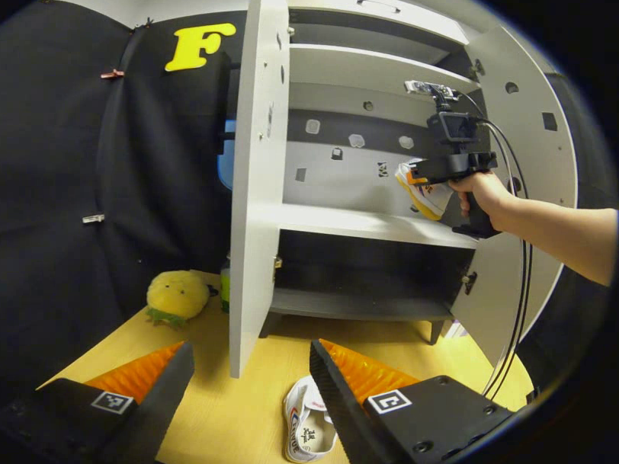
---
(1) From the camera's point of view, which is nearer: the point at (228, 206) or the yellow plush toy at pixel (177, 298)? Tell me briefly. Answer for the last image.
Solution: The yellow plush toy at pixel (177, 298), it seems.
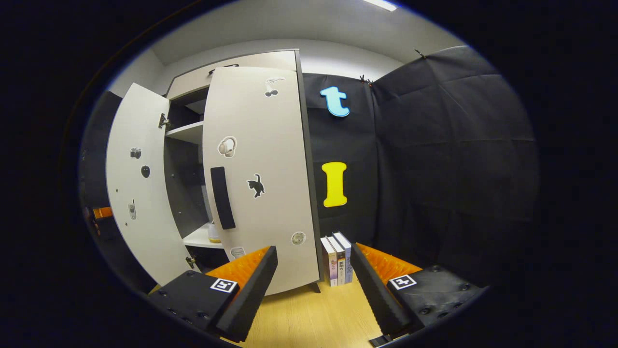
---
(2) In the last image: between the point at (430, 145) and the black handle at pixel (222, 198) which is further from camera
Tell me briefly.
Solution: The point at (430, 145), by depth.
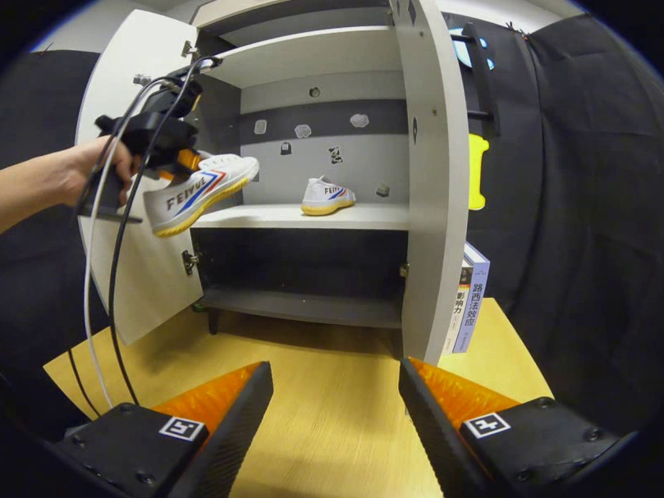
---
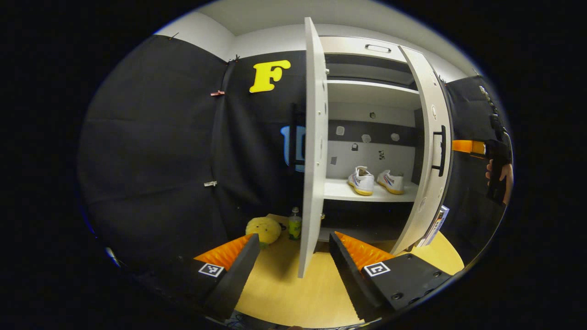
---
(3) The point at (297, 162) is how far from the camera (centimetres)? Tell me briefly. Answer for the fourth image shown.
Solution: 83.3 centimetres, roughly.
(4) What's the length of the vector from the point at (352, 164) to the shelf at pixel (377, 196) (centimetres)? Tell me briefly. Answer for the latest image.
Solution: 29.9 centimetres
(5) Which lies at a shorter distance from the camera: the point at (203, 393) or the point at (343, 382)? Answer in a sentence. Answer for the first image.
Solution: The point at (343, 382) is closest.
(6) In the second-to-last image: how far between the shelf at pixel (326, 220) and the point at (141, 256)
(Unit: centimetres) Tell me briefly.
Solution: Somewhere around 35.3 centimetres.
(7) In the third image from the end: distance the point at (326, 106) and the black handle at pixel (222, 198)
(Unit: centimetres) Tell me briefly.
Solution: Roughly 92.0 centimetres.
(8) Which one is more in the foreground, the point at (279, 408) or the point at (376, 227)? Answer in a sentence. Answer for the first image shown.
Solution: The point at (279, 408) is closer.
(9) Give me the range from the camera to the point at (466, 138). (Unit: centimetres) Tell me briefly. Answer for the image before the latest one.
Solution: 13.1 centimetres from the camera.
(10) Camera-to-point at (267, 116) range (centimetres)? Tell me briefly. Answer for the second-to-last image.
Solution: Depth: 66.3 centimetres.
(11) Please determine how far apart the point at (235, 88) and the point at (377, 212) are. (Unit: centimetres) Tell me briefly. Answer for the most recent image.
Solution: Close to 127.8 centimetres.
